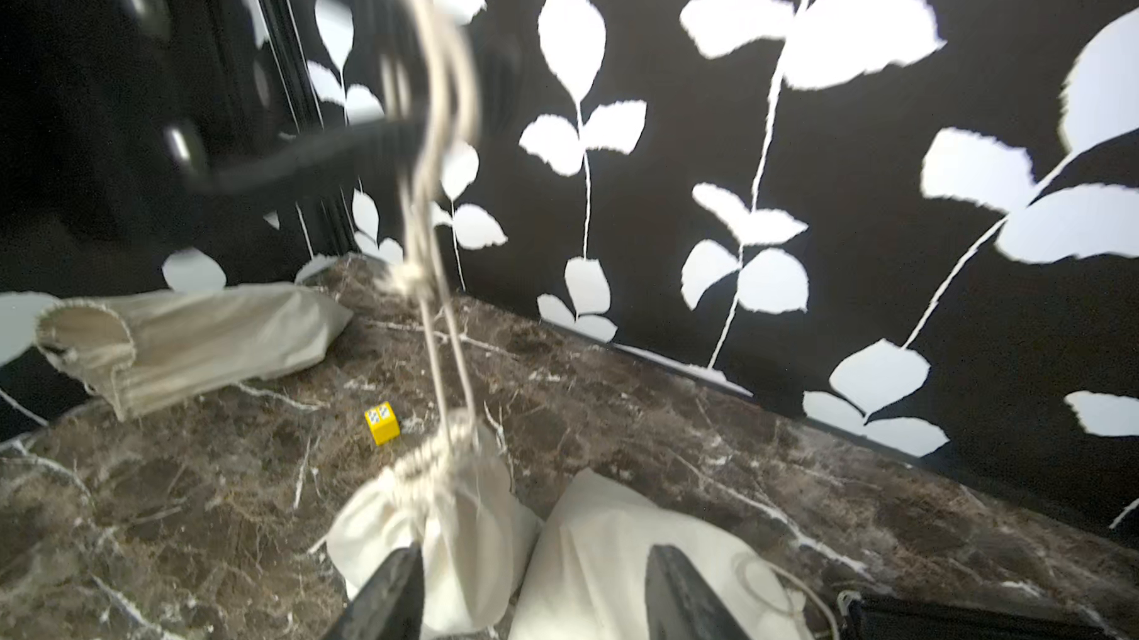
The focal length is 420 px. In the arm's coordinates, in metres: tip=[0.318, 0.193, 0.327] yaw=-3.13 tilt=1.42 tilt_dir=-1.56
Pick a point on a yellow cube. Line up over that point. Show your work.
Yellow cube: at (382, 422)
Going straight down, the gripper lands: below the image
Offset right in the image ≈ -0.176 m
Offset up in the image ≈ 0.291 m
Image right, in the arm's axes = (cos(yaw), sin(yaw)) = (cos(-3.13), sin(-3.13)) = (-1.000, -0.012)
Image up, in the arm's axes = (-sin(yaw), cos(yaw)) = (0.012, -1.000)
Move = offset right × image right + offset up × image up = -0.176 × (-1.000, -0.012) + 0.291 × (0.012, -1.000) = (0.179, -0.289) m
Target = tip + move = (0.318, 0.193) + (0.179, -0.289) = (0.497, -0.096) m
Length of the move = √(0.179² + (-0.289)²) = 0.340 m
Lined up already (within 0.02 m)? 0.340 ≥ 0.02, so no
